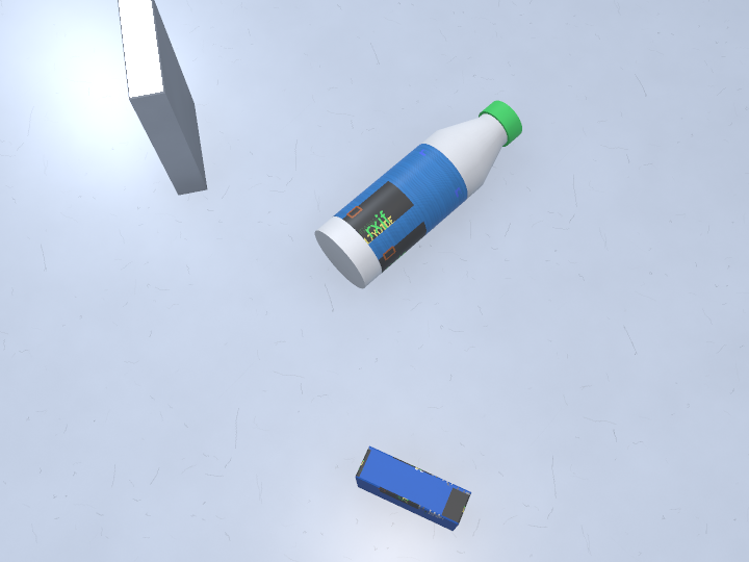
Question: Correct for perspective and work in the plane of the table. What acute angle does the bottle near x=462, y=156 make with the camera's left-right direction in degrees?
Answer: 43

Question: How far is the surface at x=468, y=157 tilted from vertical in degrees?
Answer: 62

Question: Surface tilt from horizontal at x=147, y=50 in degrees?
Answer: 0

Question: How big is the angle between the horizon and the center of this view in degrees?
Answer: 68

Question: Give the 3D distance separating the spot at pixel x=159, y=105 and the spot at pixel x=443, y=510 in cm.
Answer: 28.8

